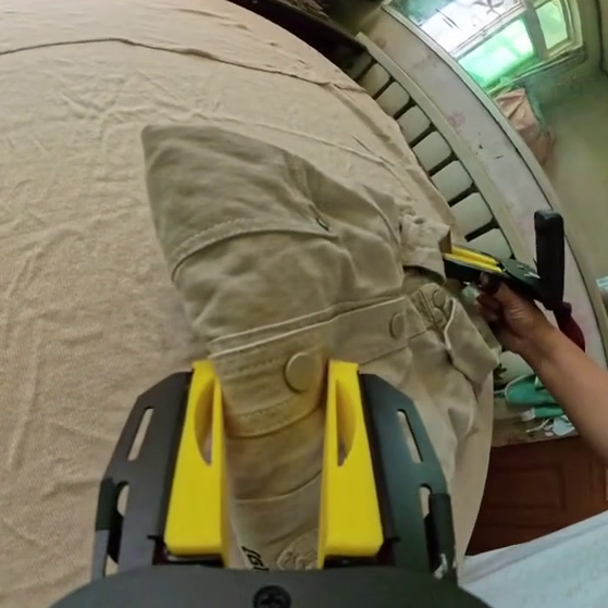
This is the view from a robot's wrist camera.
For this image, determine the depth of point (160, 311). Give it in mm. Roughly is fine.
Answer:
204 millimeters
Point (376, 97) and point (44, 225): which one is nearer to the camera?
Answer:
point (44, 225)
depth from camera for point (63, 201)
Give it in mm. Roughly is fine.
Answer:
191 millimeters
Point (89, 237) and point (381, 129): which of them is farther from the lens?
Answer:
point (381, 129)
Can you tell how far point (131, 358) is from the camera in mm? Roughly is fine.
Answer:
178 millimeters
Distance of point (160, 311) relative to point (131, 358) in mm? Roughly is fine.
Answer:
41 millimeters
